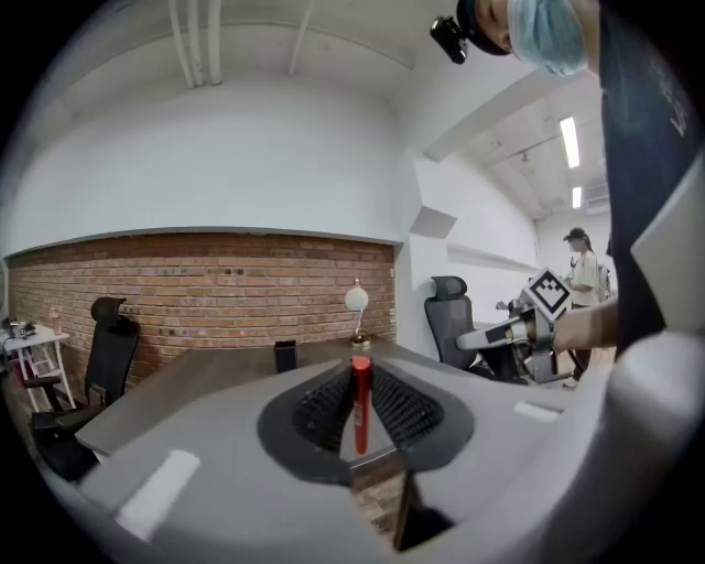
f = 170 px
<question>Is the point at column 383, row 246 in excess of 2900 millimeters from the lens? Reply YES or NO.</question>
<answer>NO.</answer>
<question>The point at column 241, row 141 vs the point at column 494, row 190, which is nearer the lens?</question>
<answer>the point at column 241, row 141</answer>
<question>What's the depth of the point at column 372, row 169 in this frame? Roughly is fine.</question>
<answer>1130 millimeters, roughly.</answer>
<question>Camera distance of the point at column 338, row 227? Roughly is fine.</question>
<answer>About 973 millimeters from the camera.</answer>
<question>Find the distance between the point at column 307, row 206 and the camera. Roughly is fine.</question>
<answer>The depth is 907 millimeters.</answer>
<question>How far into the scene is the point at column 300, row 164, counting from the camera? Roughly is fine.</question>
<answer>Roughly 904 millimeters.</answer>
